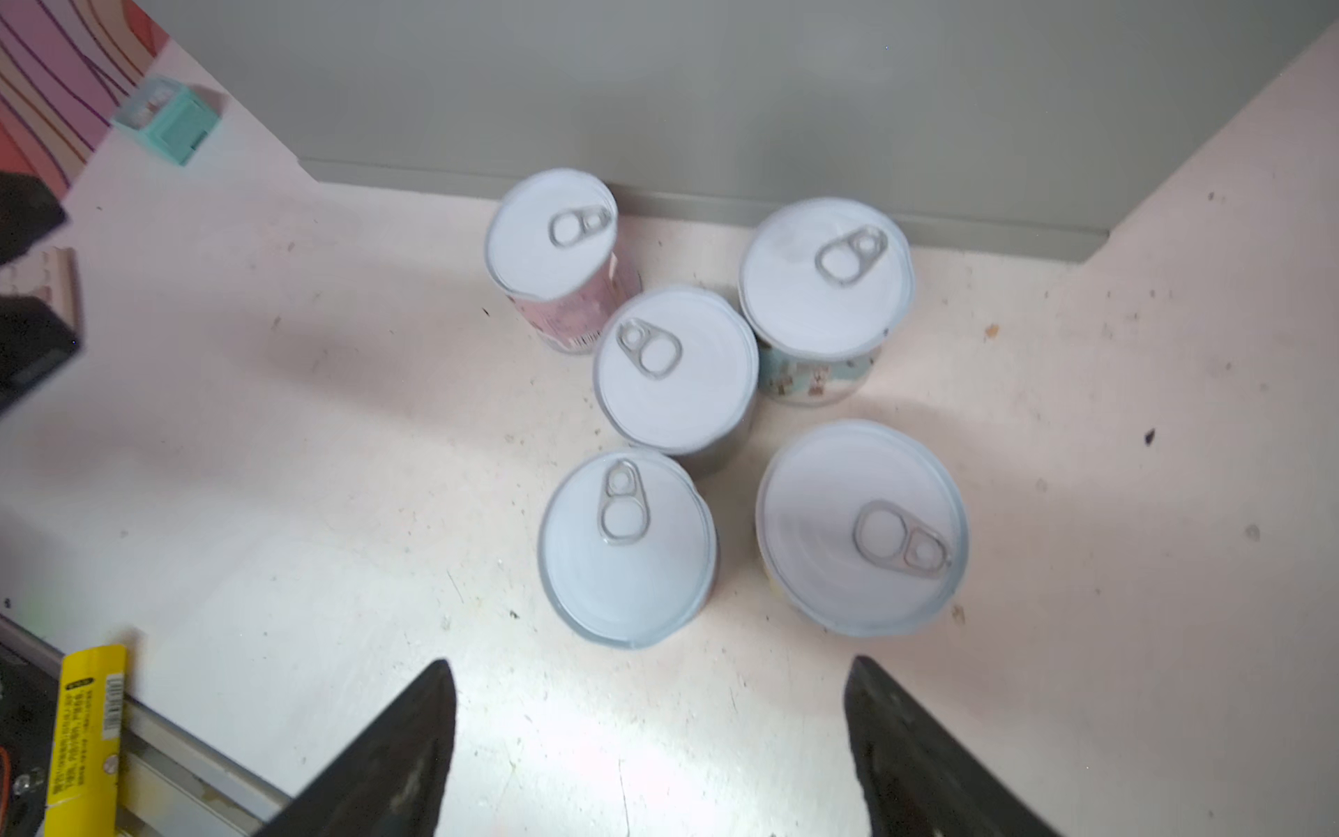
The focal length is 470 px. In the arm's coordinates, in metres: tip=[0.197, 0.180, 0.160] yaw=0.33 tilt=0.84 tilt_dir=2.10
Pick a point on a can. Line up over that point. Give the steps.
Can: at (560, 271)
Going straight down, the gripper lands at: (701, 633)
Offset right in the picture ≈ -0.059 m
Offset up in the picture ≈ 0.161 m
Picture right, in the arm's axes = (cos(yaw), sin(yaw)) = (cos(0.33), sin(0.33)) = (0.946, 0.324)
Picture up, in the arm's axes = (-sin(yaw), cos(yaw)) = (-0.324, 0.946)
Move = offset right × picture right + offset up × picture up = -0.059 × (0.946, 0.324) + 0.161 × (-0.324, 0.946) = (-0.108, 0.133) m
Target = tip + move = (0.197, 0.180) + (-0.108, 0.133) = (0.089, 0.313) m
Distance to move = √((-0.108)² + 0.133²) = 0.171 m
Lined up already (within 0.02 m)? 0.171 ≥ 0.02, so no
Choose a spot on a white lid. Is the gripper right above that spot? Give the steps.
White lid: at (858, 486)
Going straight down, the gripper lands at: (701, 633)
Offset right in the picture ≈ 0.068 m
Offset up in the picture ≈ 0.053 m
Picture right, in the arm's axes = (cos(yaw), sin(yaw)) = (cos(0.33), sin(0.33)) = (0.946, 0.324)
Picture up, in the arm's axes = (-sin(yaw), cos(yaw)) = (-0.324, 0.946)
Move = offset right × picture right + offset up × picture up = 0.068 × (0.946, 0.324) + 0.053 × (-0.324, 0.946) = (0.047, 0.072) m
Target = tip + move = (0.197, 0.180) + (0.047, 0.072) = (0.244, 0.252) m
Distance to move = √(0.047² + 0.072²) = 0.086 m
Lined up (within 0.02 m)? 0.086 ≥ 0.02, so no
